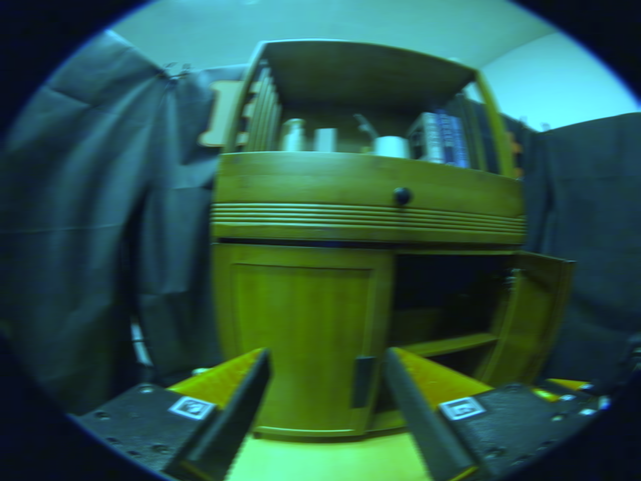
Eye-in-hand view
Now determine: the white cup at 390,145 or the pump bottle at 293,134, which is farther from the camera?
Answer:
pump bottle
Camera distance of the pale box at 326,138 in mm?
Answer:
595
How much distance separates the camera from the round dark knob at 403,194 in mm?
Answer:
301
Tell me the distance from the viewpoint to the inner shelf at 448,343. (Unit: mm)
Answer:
372
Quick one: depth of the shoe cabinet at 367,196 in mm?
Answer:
310
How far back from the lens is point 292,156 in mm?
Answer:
311
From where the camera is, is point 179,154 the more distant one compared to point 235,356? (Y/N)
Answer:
Y
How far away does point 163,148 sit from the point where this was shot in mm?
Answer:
610
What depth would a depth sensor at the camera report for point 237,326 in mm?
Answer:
319
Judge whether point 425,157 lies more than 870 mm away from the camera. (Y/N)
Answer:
N
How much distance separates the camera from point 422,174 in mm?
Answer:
308
